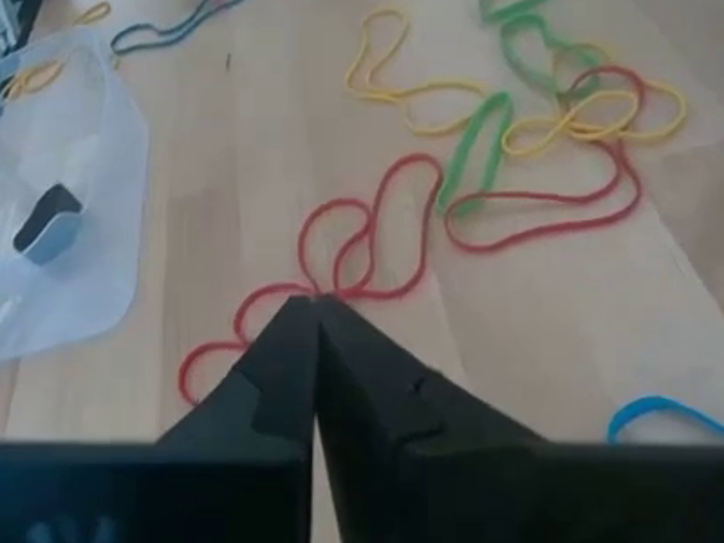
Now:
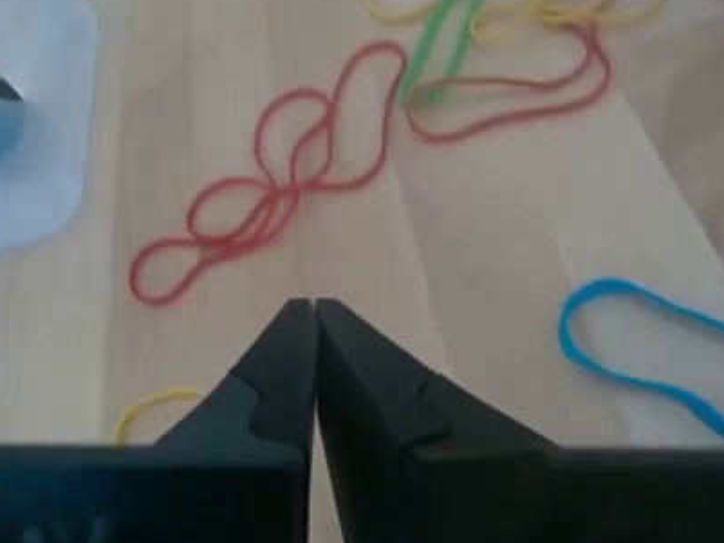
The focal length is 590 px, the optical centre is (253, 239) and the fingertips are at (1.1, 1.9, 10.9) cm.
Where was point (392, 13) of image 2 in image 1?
[428, 127]
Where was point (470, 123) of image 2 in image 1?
[507, 235]
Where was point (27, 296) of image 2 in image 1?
[81, 393]
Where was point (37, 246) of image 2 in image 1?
[91, 342]
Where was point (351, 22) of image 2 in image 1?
[388, 134]
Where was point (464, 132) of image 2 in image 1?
[502, 244]
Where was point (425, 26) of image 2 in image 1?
[459, 140]
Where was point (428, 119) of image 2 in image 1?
[466, 231]
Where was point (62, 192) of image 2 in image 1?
[115, 291]
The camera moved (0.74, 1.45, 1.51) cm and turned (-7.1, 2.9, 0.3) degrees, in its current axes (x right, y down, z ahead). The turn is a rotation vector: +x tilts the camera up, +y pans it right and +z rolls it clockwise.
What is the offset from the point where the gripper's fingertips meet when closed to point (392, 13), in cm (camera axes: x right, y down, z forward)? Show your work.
Same point in image 1: (428, 127)
Lens distortion: small
Corrected for the turn = (428, 127) rotated by (7.1, -2.9, -0.3) degrees = (400, 50)
Disparity in y = 50 − 13 = 37 px
Pixels from centre = 50 − 239 = -189 px
Depth = (focal length × move down − pixels from centre × move ahead) ÷ disparity = (590 × 1.45 − (-189) × 1.51) ÷ 37 = (855.5 − (-285.39)) ÷ 37 = 1140.89 ÷ 37 = 30.8 cm
Right of the camera = (x − centre x) × depth ÷ focal length = (392 − 253) × 30.8 ÷ 590 = 7.3 cm
Down from the camera = (y − centre y) × depth ÷ focal length = (13 − 239) × 30.8 ÷ 590 = -11.8 cm
Offset = (right, down, depth) − fingertips = (7.3, -11.8, 30.8) − (1.1, 1.9, 10.9) = (6.2, -13.7, 19.9) cm
Would the fingertips close on that exact spot? no
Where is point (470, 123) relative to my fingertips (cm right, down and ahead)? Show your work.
Same point in image 1: (507, 235)
Lens distortion: small
Corrected for the turn = (507, 235) rotated by (7.1, -2.9, -0.3) degrees = (474, 161)
Disparity in y = 161 − 123 = 38 px
Pixels from centre = 161 − 239 = -78 px
Depth = (focal length × move down − pixels from centre × move ahead) ÷ disparity = (590 × 1.45 − (-78) × 1.51) ÷ 38 = (855.5 − (-117.78)) ÷ 38 = 973.28 ÷ 38 = 25.6 cm
Right of the camera = (x − centre x) × depth ÷ focal length = (470 − 253) × 25.6 ÷ 590 = 9.4 cm
Down from the camera = (y − centre y) × depth ÷ focal length = (123 − 239) × 25.6 ÷ 590 = -5.0 cm
Offset = (right, down, depth) − fingertips = (9.4, -5.0, 25.6) − (1.1, 1.9, 10.9) = (8.3, -6.9, 14.7) cm
Would the fingertips close on that exact spot? no
